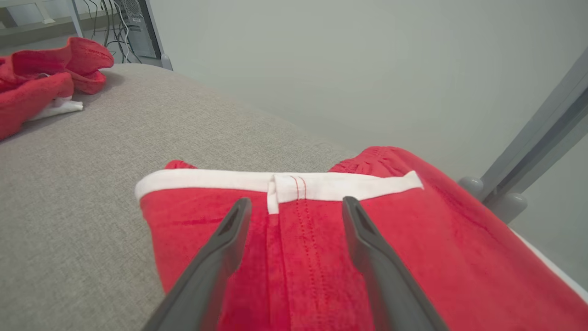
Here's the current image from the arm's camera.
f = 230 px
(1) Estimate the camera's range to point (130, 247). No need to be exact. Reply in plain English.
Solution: From where the picture was taken, point (130, 247) is about 14 centimetres away.
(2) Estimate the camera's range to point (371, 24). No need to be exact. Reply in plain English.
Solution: From where the picture was taken, point (371, 24) is about 37 centimetres away.
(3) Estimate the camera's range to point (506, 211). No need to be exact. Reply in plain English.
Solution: From where the picture was taken, point (506, 211) is about 40 centimetres away.
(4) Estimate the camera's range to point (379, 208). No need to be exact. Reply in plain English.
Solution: From where the picture was taken, point (379, 208) is about 14 centimetres away.
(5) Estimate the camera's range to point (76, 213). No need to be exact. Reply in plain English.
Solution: From where the picture was taken, point (76, 213) is about 15 centimetres away.
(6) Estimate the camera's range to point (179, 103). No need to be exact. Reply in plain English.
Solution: From where the picture was taken, point (179, 103) is about 30 centimetres away.
